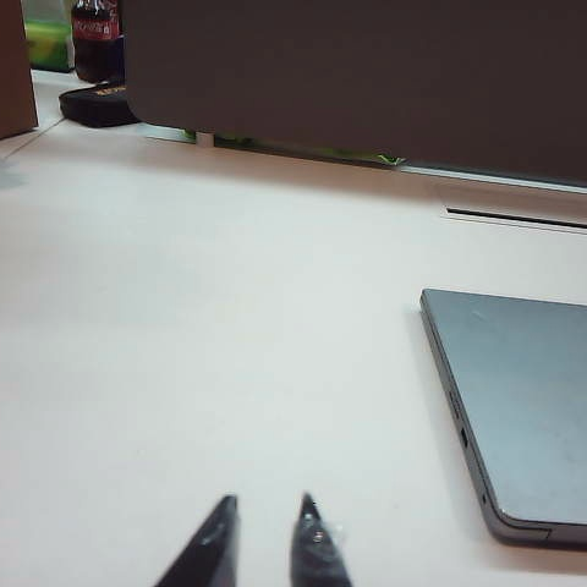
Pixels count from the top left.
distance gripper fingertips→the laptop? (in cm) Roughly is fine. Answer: Looks like 31 centimeters.
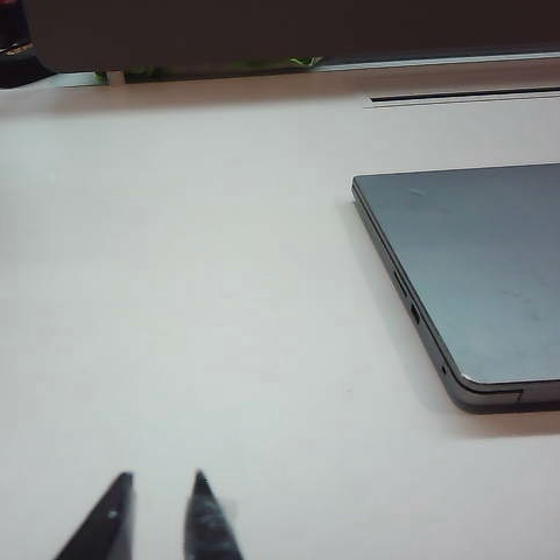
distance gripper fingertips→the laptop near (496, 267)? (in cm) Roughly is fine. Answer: Looks like 29 centimeters.
